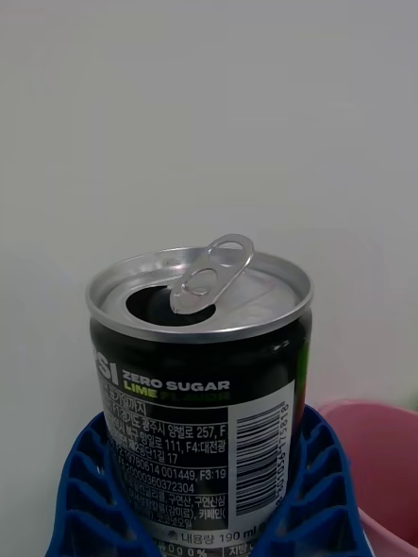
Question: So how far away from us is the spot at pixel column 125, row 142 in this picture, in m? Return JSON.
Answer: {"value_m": 0.205}

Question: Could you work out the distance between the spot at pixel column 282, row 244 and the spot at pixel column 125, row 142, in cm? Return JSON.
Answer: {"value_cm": 12.6}

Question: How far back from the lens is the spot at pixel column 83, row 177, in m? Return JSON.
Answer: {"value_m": 0.201}

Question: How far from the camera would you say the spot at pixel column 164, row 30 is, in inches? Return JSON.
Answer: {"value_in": 7.8}

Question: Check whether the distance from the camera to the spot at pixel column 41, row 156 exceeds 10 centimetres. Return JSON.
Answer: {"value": true}

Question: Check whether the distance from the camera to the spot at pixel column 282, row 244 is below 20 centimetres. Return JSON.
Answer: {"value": false}

